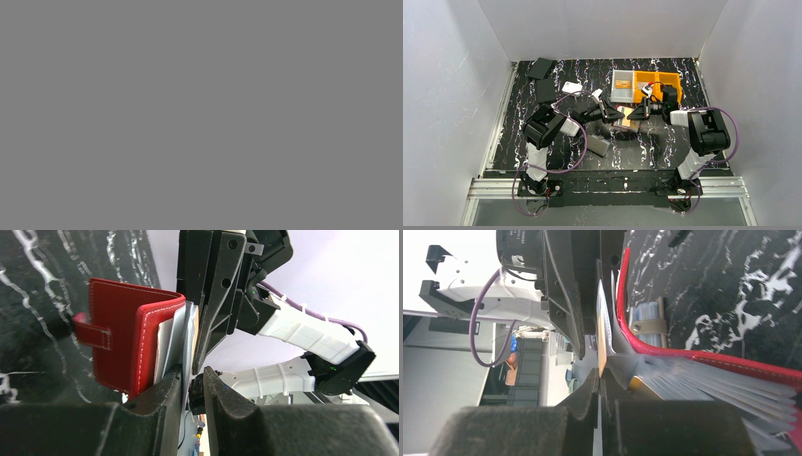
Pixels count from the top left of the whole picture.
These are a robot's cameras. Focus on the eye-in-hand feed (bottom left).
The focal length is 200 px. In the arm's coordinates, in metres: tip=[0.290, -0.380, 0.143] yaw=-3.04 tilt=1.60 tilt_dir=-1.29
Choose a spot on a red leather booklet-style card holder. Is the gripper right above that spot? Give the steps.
Red leather booklet-style card holder: pixel (122, 338)
Where the gripper would land: (32, 386)
Offset right in the image: about -0.013 m, after correcting for the viewing angle (in raw pixels, the point is right of the landing spot)
Offset up in the image: about 0.030 m
Image right, in the arm's axes = (cos(yaw), sin(yaw)) = (cos(-3.04), sin(-3.04)) = (-0.995, -0.101)
Image up, in the arm's axes = (-sin(yaw), cos(yaw)) = (0.101, -0.995)
Move = offset right * image right + offset up * image up = -0.013 * (-0.995, -0.101) + 0.030 * (0.101, -0.995) = (0.016, -0.029) m
Target = tip + move = (0.290, -0.380) + (0.016, -0.029) = (0.306, -0.409) m
Distance to move = sqrt(0.016^2 + (-0.029)^2) = 0.033 m
Lined up (within 0.02 m)? 0.033 >= 0.02, so no
